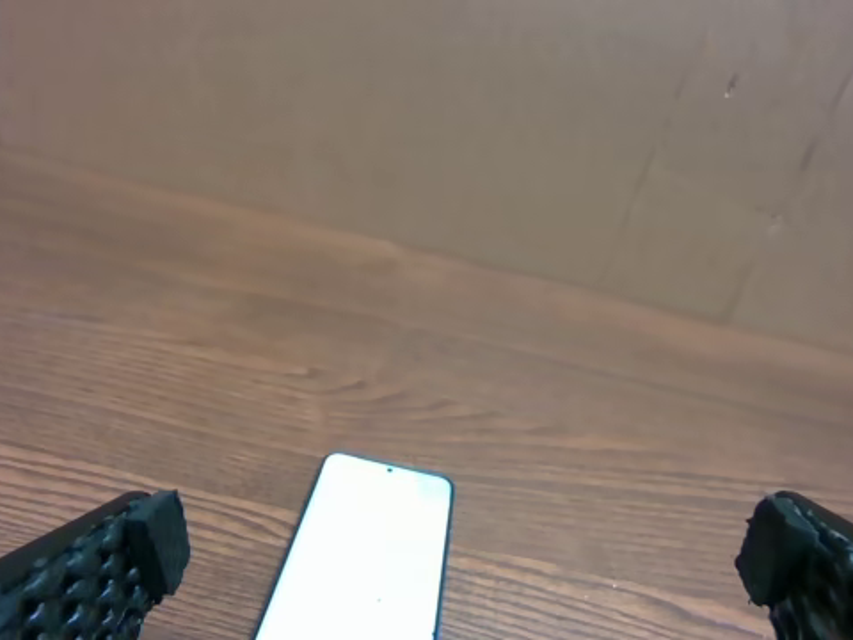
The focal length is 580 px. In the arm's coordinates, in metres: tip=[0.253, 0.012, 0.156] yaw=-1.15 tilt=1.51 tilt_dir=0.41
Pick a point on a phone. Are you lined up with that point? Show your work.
Phone: at (358, 589)
Spot straight below the gripper: below the picture
Offset right in the picture ≈ 0.001 m
Offset up in the picture ≈ 0.099 m
Picture right, in the arm's axes = (cos(yaw), sin(yaw)) = (cos(-1.15), sin(-1.15)) = (0.408, -0.913)
Picture up, in the arm's axes = (-sin(yaw), cos(yaw)) = (0.913, 0.408)
Move = offset right * picture right + offset up * picture up = 0.001 * (0.408, -0.913) + 0.099 * (0.913, 0.408) = (0.091, 0.039) m
Goal = tip + move = (0.253, 0.012) + (0.091, 0.039) = (0.344, 0.051) m
Length of the move = sqrt(0.091^2 + 0.039^2) = 0.099 m
Lined up (within 0.02 m)? 0.099 >= 0.02, so no
